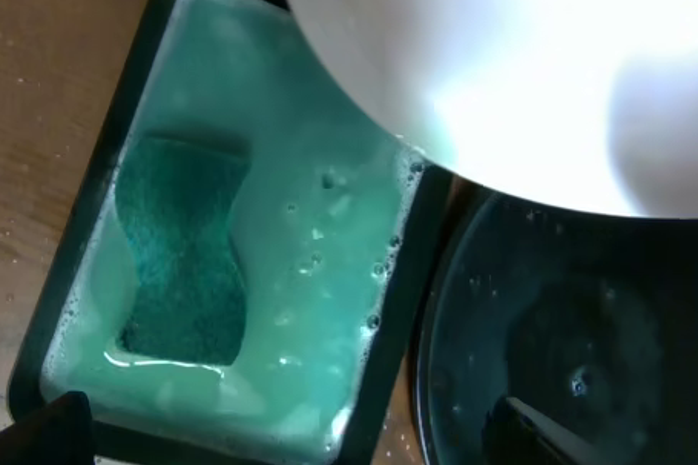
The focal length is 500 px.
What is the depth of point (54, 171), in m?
0.272
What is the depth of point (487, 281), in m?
0.324
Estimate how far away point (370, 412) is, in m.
0.289
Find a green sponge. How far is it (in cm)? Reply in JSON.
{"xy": [180, 181], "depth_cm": 25.7}
